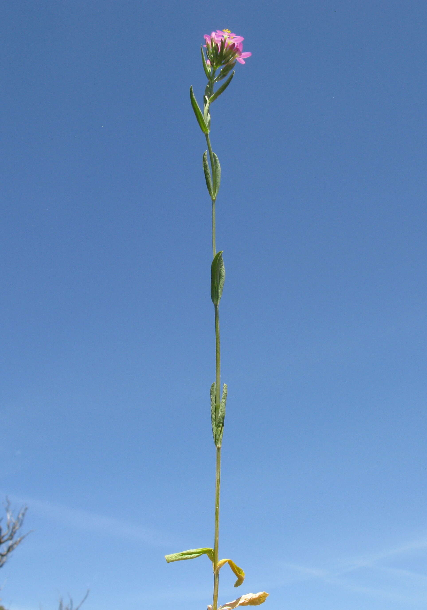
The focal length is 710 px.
Q: Length of the straight line joining the leaf pair at stem base at (210, 556) and the pink flower at (229, 47)?
A: 0.191 m.
Q: Of the pink flower at (229, 47) and the leaf pair at stem base at (210, 556), which lies nearer to the camera?
A: The leaf pair at stem base.
